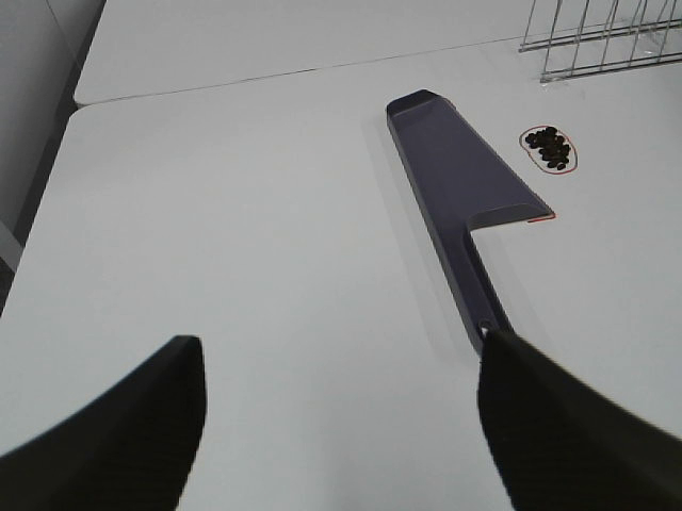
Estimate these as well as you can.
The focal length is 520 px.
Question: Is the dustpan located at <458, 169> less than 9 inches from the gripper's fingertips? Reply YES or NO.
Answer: NO

